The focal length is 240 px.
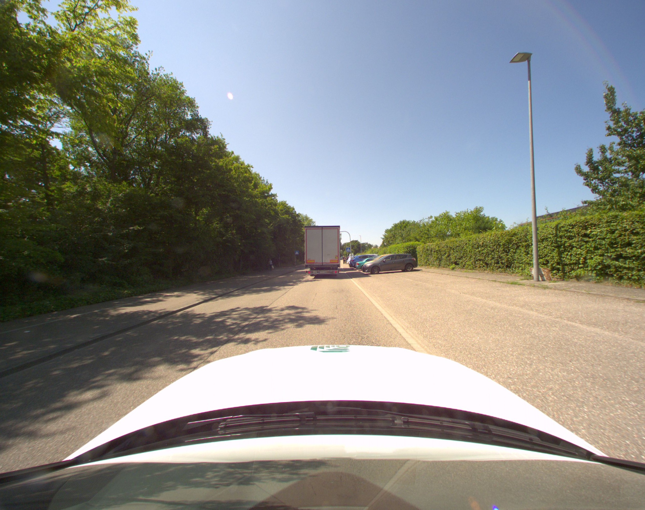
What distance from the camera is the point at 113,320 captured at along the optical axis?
6.93 metres

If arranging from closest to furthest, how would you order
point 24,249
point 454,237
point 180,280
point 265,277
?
point 24,249 → point 180,280 → point 454,237 → point 265,277

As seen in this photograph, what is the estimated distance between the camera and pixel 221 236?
24.3 metres

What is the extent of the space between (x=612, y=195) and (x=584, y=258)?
2607 mm

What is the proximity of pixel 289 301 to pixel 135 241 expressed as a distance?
1082cm

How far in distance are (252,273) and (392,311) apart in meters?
24.6

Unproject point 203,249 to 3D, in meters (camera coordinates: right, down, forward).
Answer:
(-8.56, -0.31, 16.74)

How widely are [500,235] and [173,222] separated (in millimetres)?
18137

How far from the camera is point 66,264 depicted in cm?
955

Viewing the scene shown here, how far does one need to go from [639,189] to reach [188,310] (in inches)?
627

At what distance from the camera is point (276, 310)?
7.28 m

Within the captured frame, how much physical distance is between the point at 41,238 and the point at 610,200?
19.2 metres

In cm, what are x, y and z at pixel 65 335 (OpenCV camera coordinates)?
(-612, 188, 564)

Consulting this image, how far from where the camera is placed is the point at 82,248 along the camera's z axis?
10699 mm

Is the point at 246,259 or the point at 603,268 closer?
the point at 603,268

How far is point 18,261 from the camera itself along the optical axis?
7300mm

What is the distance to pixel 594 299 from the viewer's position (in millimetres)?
6039

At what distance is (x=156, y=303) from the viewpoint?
9.62 m

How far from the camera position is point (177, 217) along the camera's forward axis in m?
14.8

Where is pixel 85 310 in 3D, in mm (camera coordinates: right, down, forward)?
(-8232, 1917, 8228)

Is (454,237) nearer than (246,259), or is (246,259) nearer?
(454,237)

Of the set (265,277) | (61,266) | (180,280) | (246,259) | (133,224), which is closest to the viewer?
(61,266)
